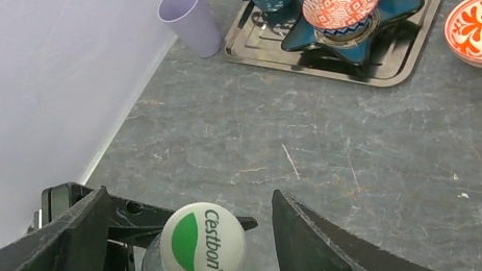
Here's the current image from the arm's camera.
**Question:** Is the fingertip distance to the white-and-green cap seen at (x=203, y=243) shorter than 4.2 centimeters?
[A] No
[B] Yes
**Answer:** [B]

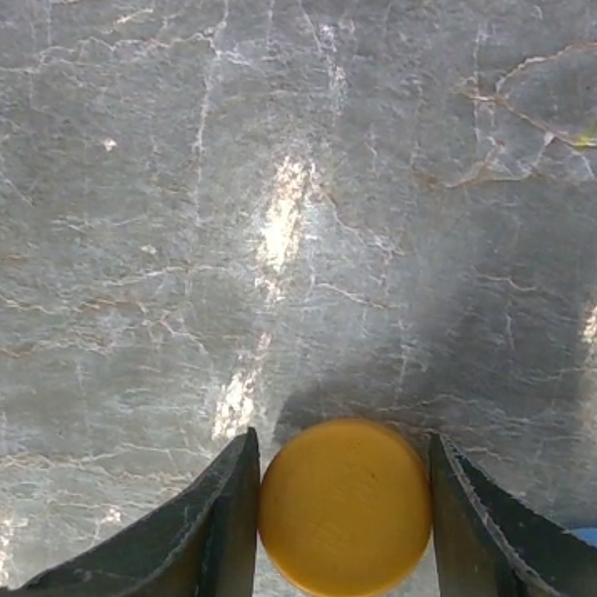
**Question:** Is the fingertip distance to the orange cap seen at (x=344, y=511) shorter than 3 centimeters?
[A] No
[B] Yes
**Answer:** [B]

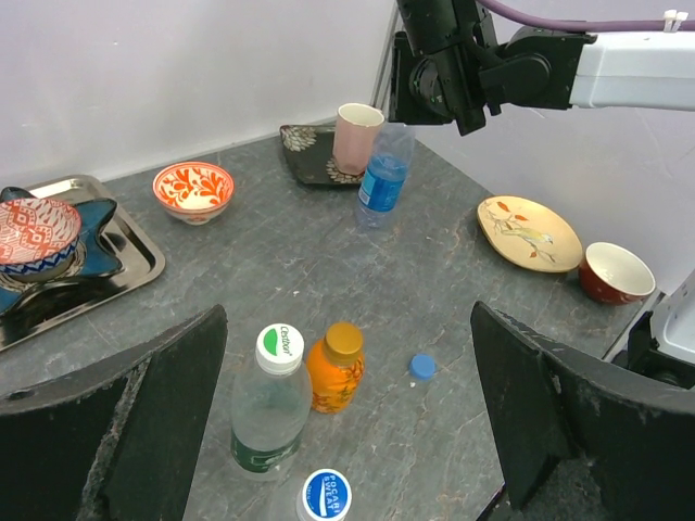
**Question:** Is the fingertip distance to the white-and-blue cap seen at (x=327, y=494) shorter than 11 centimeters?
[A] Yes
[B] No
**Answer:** [B]

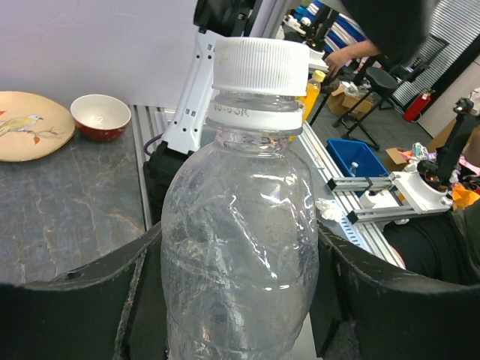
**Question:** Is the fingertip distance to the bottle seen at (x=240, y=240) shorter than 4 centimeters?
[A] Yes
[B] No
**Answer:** [B]

